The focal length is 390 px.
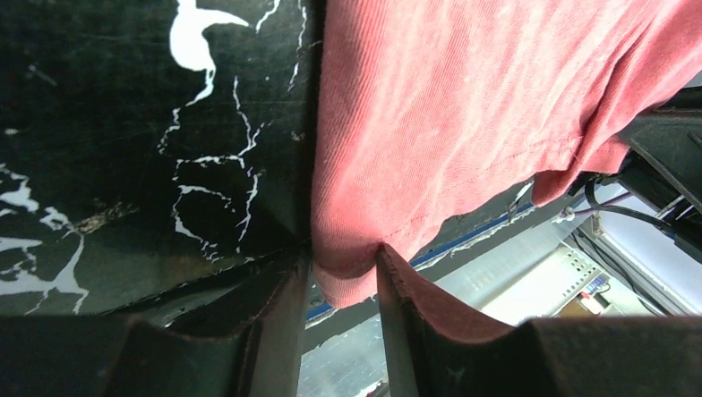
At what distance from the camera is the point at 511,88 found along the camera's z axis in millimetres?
133

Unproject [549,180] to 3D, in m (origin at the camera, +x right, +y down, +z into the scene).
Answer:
(0.116, -0.011, 0.227)

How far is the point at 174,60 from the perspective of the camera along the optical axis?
6.4 centimetres

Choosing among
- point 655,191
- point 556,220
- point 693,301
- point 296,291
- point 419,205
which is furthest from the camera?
point 693,301

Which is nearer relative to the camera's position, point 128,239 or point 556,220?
point 128,239

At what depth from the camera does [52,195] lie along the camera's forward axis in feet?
0.225

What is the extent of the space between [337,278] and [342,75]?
0.080 m

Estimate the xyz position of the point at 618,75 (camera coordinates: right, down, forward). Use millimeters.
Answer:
(119, -55, 171)

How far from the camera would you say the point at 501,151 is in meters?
0.166

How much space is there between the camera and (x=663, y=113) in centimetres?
21.3

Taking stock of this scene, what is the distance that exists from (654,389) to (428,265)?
9.04 inches

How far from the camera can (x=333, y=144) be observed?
0.312 ft

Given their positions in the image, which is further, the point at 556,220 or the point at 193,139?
the point at 556,220

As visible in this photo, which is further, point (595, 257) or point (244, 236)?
point (595, 257)

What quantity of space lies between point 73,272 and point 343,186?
6.8cm

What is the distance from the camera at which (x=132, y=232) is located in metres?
0.086

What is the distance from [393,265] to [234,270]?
0.051 meters

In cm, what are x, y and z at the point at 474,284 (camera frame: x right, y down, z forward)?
(14.6, 10.2, 45.8)

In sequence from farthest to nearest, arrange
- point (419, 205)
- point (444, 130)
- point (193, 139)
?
point (419, 205) → point (444, 130) → point (193, 139)

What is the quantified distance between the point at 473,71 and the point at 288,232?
0.075 m

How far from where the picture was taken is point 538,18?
113 mm

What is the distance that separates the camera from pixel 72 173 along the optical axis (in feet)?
0.223
